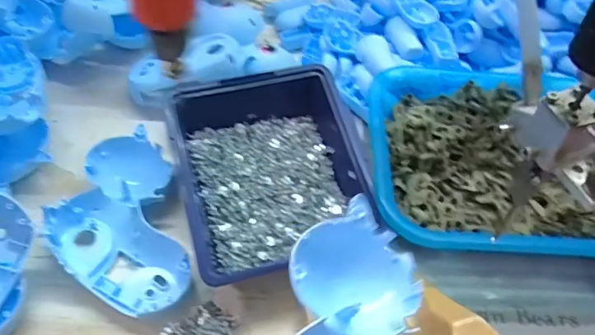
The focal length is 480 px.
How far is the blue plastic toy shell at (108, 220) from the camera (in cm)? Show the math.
Endpoints: (90, 148), (162, 309)
Actual span ≈ 14.0 cm
Span in pixels = √((162 − 90)² + (309 − 148)²) = 176 px
Depth = focal length × actual span / span in pixels = 480 × 14.0 / 176 = 38.2 cm
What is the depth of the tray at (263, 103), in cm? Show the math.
Endpoints: (238, 77), (279, 270)
Actual span ≈ 16.2 cm
Span in pixels = √((279 − 238)² + (270 − 77)²) = 197 px
Depth = focal length × actual span / span in pixels = 480 × 16.2 / 197 = 39.5 cm
